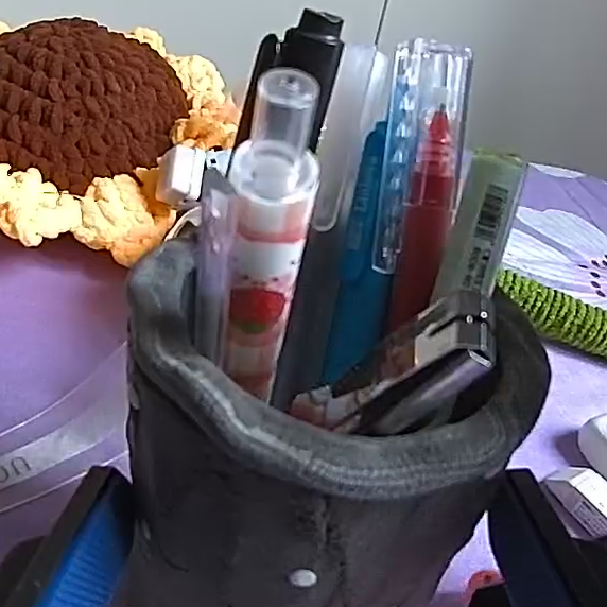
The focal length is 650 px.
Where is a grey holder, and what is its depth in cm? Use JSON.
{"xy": [285, 559], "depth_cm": 9.1}
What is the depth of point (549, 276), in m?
0.359
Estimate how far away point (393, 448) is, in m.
0.083
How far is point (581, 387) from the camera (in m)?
0.279
